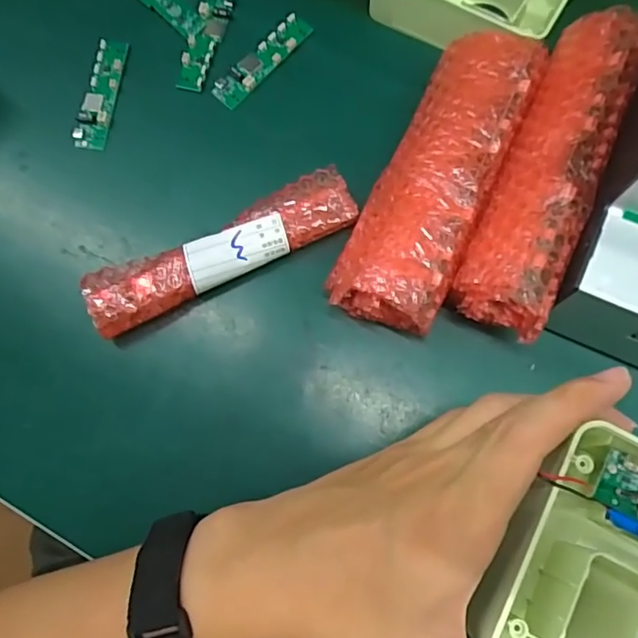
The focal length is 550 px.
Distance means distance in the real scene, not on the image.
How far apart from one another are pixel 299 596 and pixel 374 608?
29mm

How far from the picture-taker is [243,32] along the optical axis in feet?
1.41

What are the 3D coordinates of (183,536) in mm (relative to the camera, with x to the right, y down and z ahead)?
(-59, 95, 240)

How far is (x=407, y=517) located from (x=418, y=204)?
20.2 centimetres

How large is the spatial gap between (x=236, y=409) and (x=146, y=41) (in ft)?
0.97

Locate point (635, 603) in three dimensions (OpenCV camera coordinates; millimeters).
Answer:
(142, 128, 246)

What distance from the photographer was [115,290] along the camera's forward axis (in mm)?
369

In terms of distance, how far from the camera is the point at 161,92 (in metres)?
0.42

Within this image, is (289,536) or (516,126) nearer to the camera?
(289,536)

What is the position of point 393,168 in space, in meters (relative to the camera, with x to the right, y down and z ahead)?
(0.051, -0.101, 0.369)

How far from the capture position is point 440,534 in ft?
0.63

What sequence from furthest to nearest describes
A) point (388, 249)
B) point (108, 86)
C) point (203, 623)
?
1. point (108, 86)
2. point (388, 249)
3. point (203, 623)

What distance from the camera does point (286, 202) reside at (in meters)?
0.38

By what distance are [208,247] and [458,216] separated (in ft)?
0.55

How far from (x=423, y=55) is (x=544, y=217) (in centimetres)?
20.3

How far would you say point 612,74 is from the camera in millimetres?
330

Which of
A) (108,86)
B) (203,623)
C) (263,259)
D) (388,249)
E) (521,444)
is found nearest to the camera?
(521,444)

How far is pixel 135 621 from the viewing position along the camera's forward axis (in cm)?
22.0

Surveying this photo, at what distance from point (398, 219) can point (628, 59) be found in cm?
16.8

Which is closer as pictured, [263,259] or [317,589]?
[317,589]

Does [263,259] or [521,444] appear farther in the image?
[263,259]

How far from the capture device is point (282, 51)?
0.42m

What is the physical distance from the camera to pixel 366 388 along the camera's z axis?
14.67 inches
